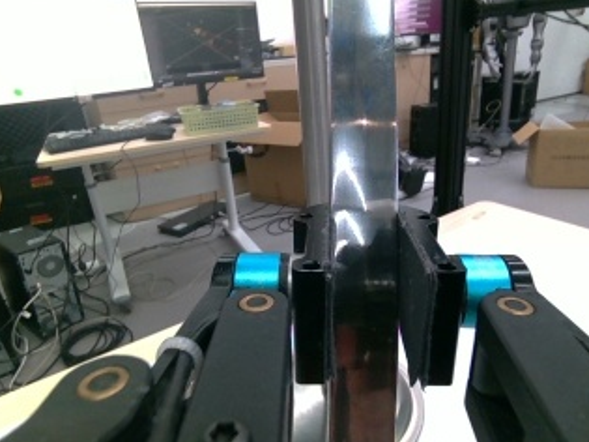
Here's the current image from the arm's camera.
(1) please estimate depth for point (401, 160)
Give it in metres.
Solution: 2.59 meters
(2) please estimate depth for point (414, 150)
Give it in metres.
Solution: 3.21 meters
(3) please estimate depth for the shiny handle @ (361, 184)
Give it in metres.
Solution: 0.10 meters
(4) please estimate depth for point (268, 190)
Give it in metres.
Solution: 2.55 meters
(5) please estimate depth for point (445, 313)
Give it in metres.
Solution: 0.08 meters
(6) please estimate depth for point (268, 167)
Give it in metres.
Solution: 2.46 meters
